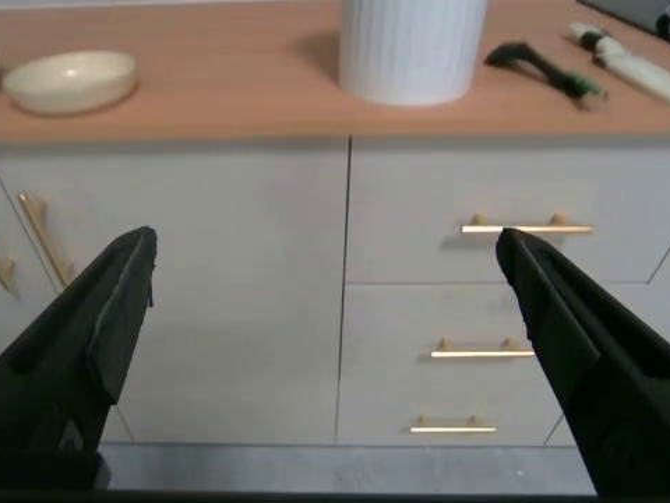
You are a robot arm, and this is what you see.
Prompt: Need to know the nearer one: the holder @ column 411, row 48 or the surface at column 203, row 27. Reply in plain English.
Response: Of the holder @ column 411, row 48 and the surface at column 203, row 27, the lower depth value goes to the holder @ column 411, row 48.

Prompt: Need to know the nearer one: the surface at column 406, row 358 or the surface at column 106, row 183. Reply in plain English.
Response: Of the surface at column 406, row 358 and the surface at column 106, row 183, the lower depth value goes to the surface at column 106, row 183.

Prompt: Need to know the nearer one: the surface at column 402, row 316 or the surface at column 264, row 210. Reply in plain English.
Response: Of the surface at column 402, row 316 and the surface at column 264, row 210, the lower depth value goes to the surface at column 264, row 210.

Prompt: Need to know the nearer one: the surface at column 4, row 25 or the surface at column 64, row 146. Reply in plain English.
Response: Of the surface at column 4, row 25 and the surface at column 64, row 146, the lower depth value goes to the surface at column 64, row 146.

